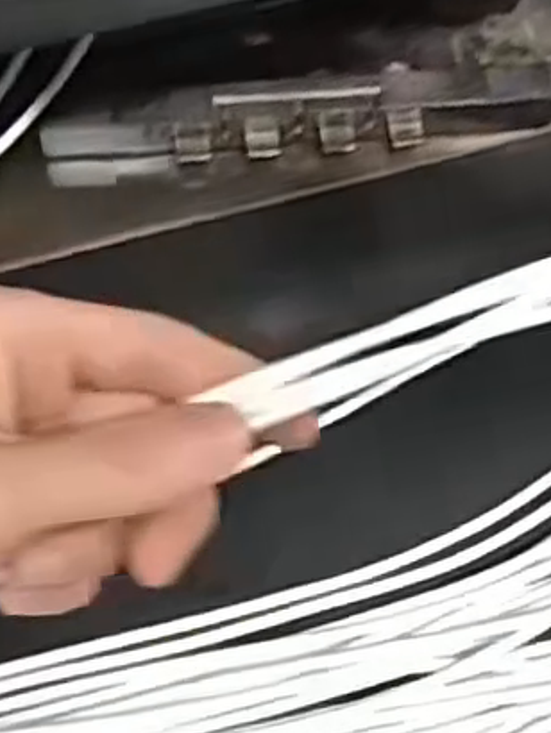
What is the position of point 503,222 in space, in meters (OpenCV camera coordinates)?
(0.083, -0.053, 0.402)

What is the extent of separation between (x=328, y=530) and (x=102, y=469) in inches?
6.36

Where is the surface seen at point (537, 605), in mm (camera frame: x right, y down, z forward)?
(75, 69, 317)

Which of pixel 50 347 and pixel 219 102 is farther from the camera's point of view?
pixel 219 102

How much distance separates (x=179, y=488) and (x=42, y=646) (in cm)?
9.8

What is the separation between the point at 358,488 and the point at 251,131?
131mm

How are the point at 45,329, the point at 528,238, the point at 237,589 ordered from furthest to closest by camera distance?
the point at 528,238
the point at 237,589
the point at 45,329

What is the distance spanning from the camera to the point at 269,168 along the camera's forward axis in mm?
383

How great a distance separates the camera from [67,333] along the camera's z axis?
23.9 centimetres

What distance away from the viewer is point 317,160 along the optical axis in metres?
0.381

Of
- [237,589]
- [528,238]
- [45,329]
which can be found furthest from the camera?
[528,238]

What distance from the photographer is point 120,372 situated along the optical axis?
24.7 cm

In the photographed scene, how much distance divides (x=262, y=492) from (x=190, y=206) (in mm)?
105

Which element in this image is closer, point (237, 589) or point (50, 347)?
point (50, 347)

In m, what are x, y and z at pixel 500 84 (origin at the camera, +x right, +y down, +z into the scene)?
(0.077, -0.097, 0.377)

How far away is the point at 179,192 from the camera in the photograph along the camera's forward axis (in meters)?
0.383

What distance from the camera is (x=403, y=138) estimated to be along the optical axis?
1.241 ft

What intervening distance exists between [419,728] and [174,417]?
4.85 inches

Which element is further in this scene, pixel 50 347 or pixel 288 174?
pixel 288 174

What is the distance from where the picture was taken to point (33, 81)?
0.350m

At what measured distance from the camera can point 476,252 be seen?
0.402 m

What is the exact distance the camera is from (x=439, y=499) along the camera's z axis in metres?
0.380

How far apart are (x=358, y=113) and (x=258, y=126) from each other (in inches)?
1.36
